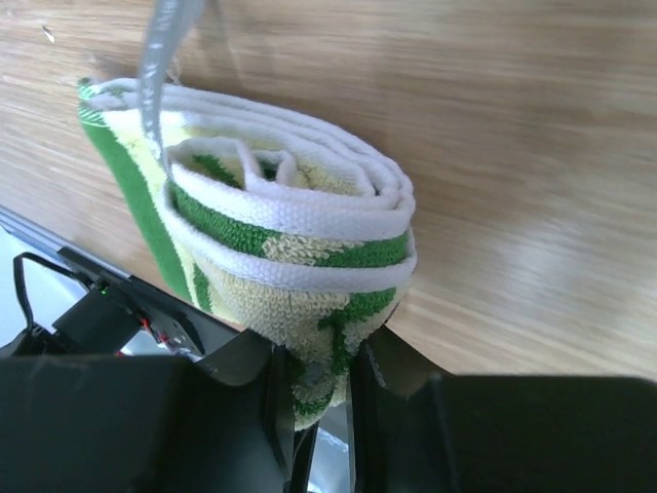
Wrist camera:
What's the left-right separation from the fingertips to the mint towel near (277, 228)?
0.009 m to the left

What's the left-right separation from the fingertips to the narrow grey fabric label?
0.044 m to the left

